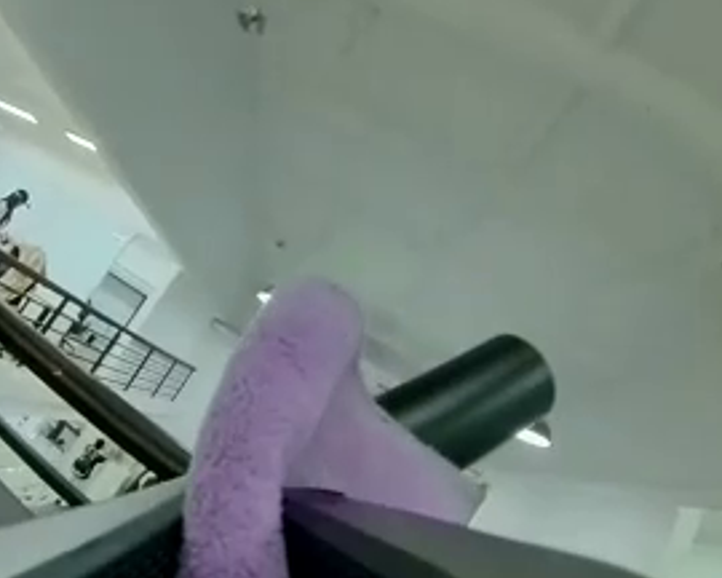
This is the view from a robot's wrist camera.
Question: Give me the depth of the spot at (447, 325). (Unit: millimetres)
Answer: Approximately 5579 mm.

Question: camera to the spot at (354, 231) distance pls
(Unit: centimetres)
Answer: It's roughly 473.5 cm from the lens.

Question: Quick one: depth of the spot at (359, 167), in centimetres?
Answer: The spot at (359, 167) sits about 376.5 cm away.

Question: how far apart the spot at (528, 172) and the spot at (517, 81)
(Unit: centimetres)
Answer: 77.7 cm

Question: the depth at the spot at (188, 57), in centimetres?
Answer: The depth is 264.1 cm.

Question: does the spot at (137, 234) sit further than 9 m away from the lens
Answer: no

